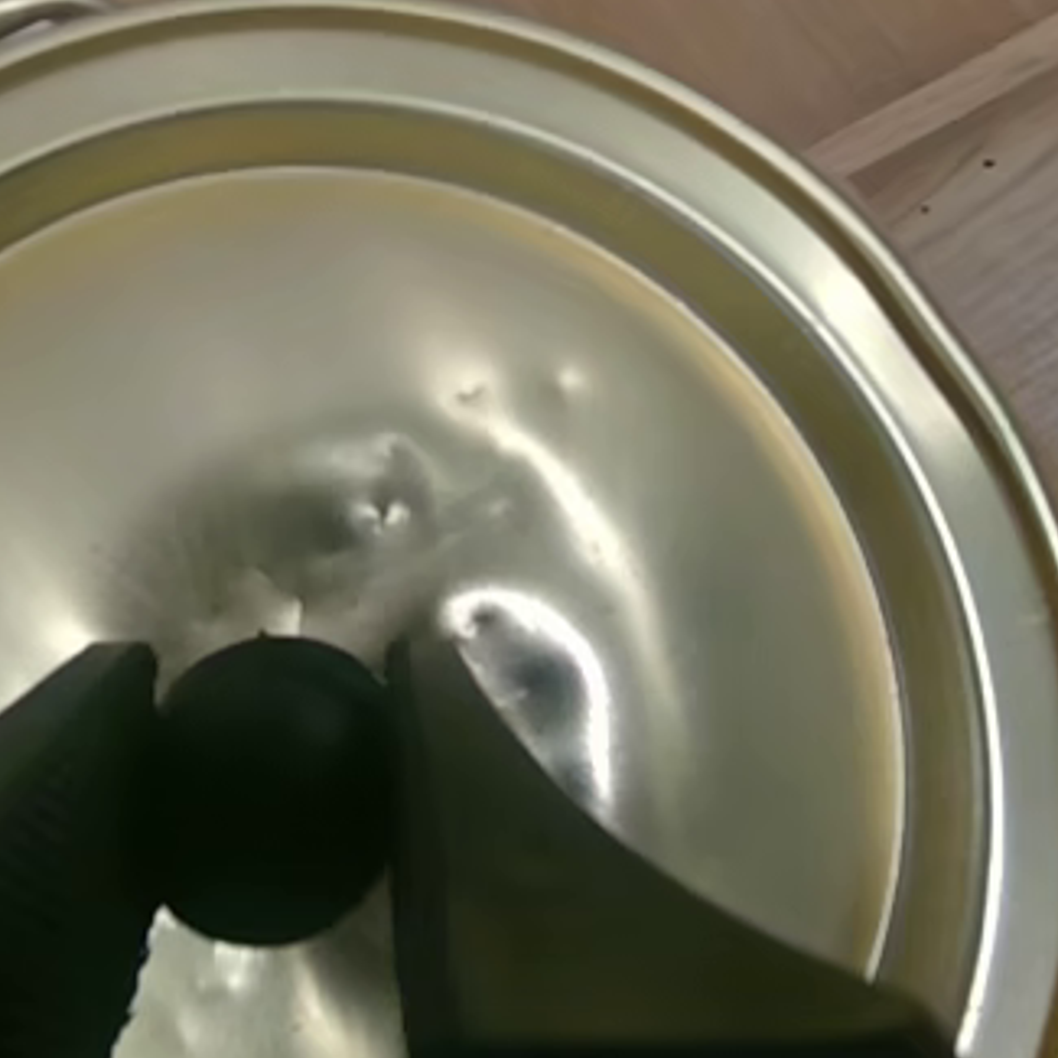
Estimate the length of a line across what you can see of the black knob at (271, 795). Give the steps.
True span ≈ 2.8 cm
Opposite edges: (271, 636), (271, 945)
Span in the image = 945 - 636 = 309 px
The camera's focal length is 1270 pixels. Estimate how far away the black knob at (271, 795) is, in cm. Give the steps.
Distance = focal length × true span / span in the image = 1270 × 2.8 / 309 = 11.5 cm
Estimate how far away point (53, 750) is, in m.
0.10
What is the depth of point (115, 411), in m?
0.15
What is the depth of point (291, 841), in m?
0.12
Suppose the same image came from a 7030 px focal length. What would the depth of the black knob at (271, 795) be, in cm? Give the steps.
Distance = focal length × true span / span in the image = 7030 × 2.8 / 309 = 63.7 cm
